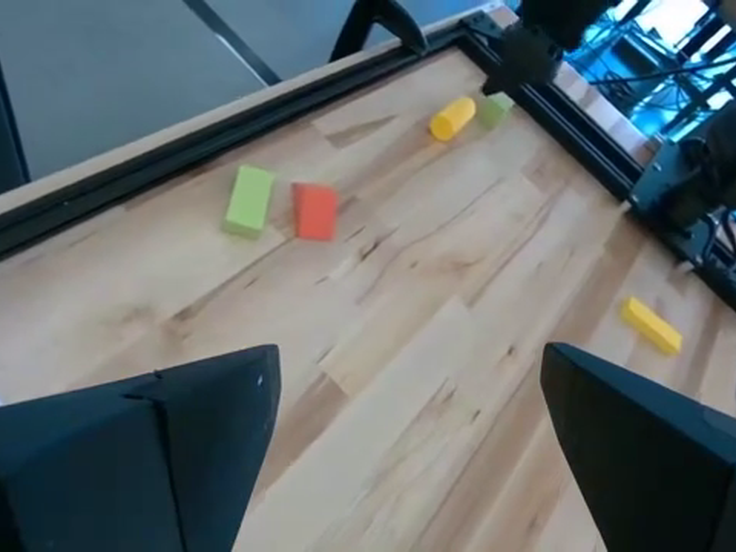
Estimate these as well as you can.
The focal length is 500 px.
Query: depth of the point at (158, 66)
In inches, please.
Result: 61
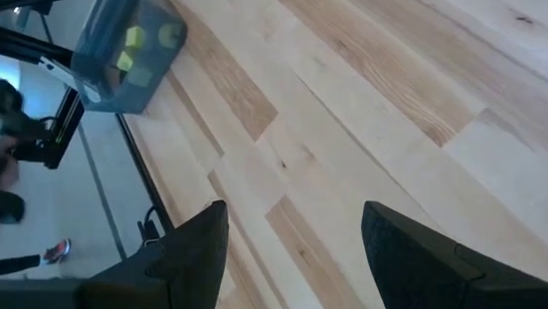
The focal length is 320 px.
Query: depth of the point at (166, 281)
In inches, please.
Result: 2
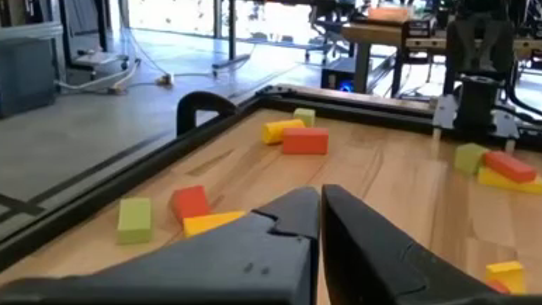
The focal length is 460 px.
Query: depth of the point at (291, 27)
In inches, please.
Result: 185
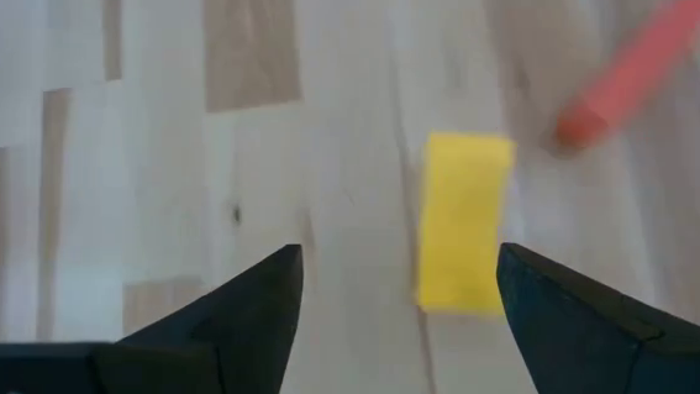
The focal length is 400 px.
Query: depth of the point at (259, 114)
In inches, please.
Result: 7
